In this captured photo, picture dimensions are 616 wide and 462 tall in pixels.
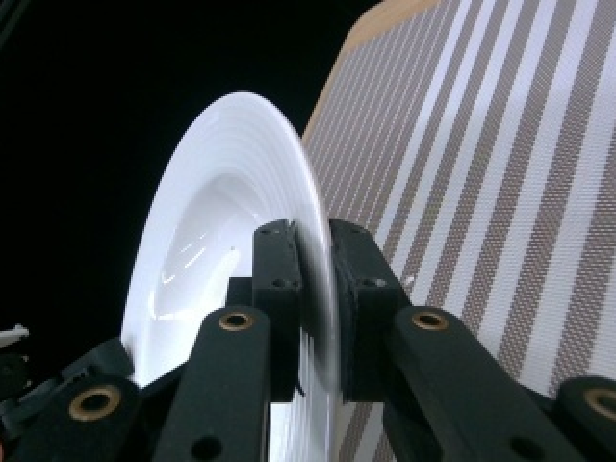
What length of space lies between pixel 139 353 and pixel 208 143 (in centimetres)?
12.4

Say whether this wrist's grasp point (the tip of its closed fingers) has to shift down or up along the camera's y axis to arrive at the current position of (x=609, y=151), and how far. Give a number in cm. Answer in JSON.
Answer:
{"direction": "up", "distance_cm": 4.1}

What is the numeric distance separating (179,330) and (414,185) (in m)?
0.17

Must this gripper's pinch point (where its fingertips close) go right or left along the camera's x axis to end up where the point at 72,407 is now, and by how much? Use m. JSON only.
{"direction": "left", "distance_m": 0.030}

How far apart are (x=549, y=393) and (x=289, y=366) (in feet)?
0.44

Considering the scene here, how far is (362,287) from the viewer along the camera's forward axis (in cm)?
7.6

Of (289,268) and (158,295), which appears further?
(158,295)

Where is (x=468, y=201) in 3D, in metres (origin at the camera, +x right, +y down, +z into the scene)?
(0.089, -0.017, 0.240)

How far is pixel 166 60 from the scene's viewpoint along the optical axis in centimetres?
91.2

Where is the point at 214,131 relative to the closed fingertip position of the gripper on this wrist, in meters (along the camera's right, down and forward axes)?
(-0.041, -0.050, 0.069)

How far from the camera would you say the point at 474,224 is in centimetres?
23.0

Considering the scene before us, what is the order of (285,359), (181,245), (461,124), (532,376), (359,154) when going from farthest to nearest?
(359,154) > (461,124) > (181,245) > (532,376) > (285,359)

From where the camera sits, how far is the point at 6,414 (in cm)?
20.8

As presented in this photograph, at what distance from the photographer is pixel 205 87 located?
0.96 m

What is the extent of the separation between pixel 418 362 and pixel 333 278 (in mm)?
29

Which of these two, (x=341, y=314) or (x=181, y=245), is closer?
(x=341, y=314)

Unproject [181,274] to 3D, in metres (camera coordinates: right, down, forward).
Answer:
(-0.068, 0.023, 0.222)

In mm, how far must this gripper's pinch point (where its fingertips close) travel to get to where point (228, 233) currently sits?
90

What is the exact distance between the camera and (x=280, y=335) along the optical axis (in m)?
0.08

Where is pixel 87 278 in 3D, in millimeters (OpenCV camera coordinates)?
(-521, 112, 949)

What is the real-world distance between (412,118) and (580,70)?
109 mm

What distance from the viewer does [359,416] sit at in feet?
0.76

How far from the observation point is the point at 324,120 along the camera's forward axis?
0.42 metres

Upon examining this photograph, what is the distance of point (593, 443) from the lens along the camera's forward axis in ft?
0.17

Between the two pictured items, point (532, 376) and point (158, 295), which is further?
point (158, 295)

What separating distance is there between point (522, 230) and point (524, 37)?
0.434 ft

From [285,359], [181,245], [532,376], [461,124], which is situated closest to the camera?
[285,359]
